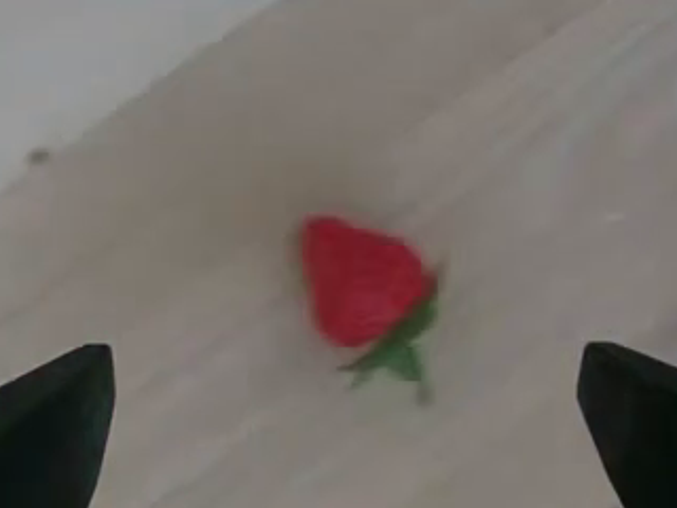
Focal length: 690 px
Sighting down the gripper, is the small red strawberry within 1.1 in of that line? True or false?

True.

